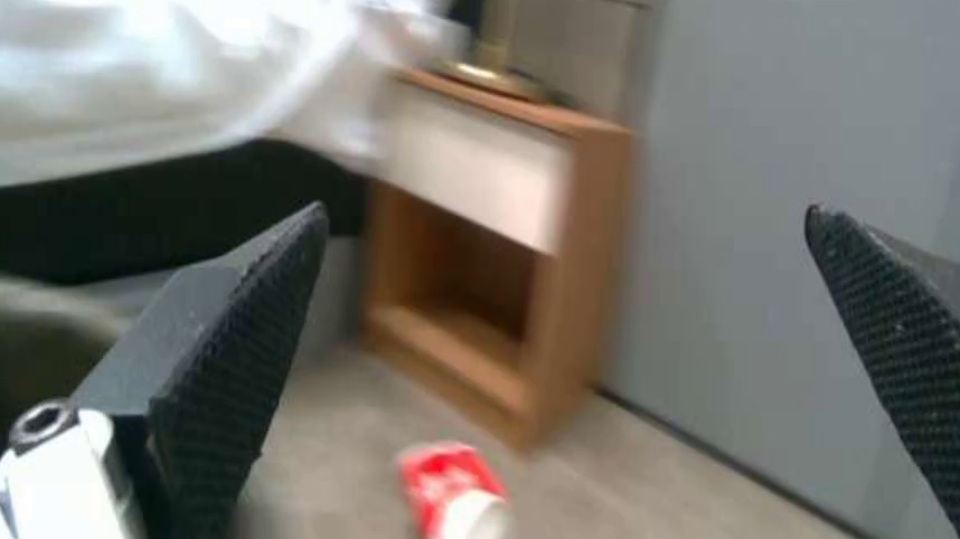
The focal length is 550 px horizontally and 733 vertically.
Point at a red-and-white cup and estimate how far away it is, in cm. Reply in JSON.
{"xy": [458, 499], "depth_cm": 70.0}
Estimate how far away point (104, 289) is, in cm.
67.6
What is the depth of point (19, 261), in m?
0.608
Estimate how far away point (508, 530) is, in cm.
79.9
